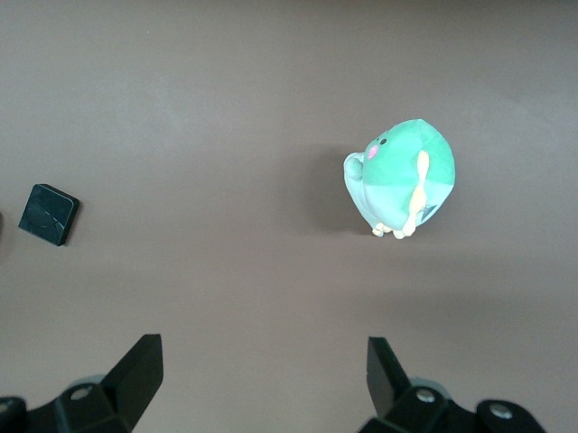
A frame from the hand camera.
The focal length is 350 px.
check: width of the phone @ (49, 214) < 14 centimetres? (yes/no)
Yes
